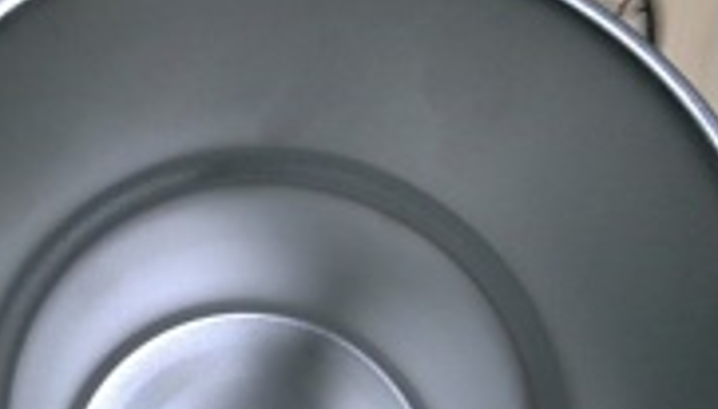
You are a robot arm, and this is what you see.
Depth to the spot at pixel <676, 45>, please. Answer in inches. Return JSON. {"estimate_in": 16.0}
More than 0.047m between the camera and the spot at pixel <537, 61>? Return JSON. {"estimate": true}
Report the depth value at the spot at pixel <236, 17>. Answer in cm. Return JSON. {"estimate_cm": 8.5}
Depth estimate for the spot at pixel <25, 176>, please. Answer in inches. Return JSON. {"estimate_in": 3.2}
